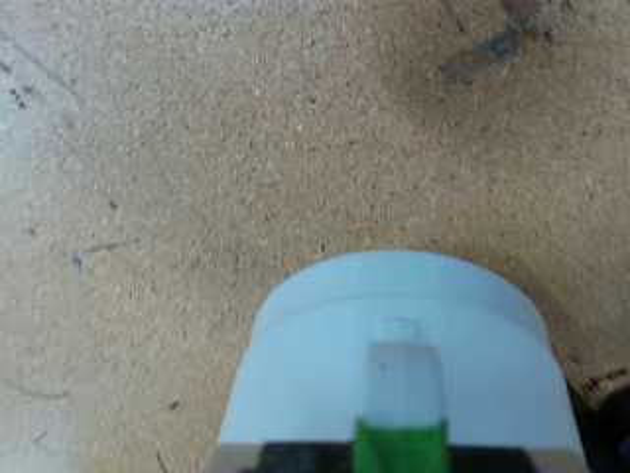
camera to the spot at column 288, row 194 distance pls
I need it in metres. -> 0.289 m
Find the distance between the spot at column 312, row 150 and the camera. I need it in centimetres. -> 27.6 cm
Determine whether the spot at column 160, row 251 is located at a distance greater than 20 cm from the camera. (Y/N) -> Y
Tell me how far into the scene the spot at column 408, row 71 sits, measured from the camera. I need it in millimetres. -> 254 mm
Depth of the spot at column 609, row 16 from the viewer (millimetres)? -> 240 mm
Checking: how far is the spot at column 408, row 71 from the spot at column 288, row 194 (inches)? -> 3.2 in
